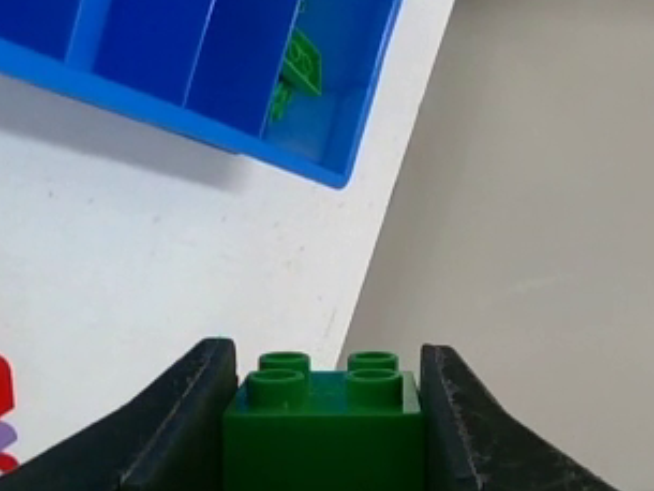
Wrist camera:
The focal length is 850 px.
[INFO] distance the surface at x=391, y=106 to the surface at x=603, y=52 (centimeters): 27.9
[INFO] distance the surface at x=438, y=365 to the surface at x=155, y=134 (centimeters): 39.7
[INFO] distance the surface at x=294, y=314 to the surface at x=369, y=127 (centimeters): 18.9
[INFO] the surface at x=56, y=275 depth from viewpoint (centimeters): 45.6
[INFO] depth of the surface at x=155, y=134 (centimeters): 49.9
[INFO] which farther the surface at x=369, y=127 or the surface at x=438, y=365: surface at x=369, y=127
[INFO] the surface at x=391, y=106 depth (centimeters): 82.3
